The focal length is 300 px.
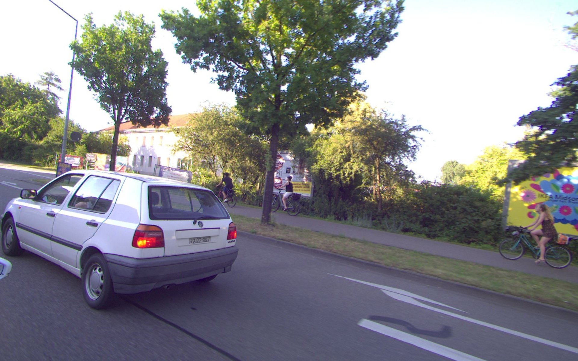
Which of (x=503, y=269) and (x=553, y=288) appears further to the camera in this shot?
(x=503, y=269)

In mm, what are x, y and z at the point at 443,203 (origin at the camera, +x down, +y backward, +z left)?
(724, -14712, -7587)

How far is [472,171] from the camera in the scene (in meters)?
21.5

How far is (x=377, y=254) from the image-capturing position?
7918mm

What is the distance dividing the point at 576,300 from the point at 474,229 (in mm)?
7642

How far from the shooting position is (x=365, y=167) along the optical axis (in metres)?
15.3

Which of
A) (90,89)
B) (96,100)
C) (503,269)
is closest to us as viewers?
(503,269)

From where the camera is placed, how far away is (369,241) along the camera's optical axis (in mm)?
9406

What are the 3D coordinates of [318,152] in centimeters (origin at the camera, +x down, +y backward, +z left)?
(-191, -1649, -156)

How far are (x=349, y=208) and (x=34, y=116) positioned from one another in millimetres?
49255

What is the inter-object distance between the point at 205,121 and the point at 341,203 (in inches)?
420

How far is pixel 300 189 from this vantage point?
61.0 feet

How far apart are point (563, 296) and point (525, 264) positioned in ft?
10.5

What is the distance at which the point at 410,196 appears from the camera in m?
15.4

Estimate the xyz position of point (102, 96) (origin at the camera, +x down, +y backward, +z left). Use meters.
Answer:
(-4.76, -15.90, 10.04)

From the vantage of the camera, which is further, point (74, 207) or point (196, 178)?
point (196, 178)

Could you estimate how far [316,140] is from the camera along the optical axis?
18.4m

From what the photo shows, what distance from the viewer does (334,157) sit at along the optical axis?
50.6 ft

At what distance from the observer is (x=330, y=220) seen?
46.2 feet

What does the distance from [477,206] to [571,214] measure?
3.09m

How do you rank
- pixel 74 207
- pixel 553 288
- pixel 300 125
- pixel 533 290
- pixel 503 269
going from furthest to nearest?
pixel 300 125
pixel 503 269
pixel 553 288
pixel 533 290
pixel 74 207

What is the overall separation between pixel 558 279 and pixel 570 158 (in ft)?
11.2

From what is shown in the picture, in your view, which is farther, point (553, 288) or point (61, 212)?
point (553, 288)
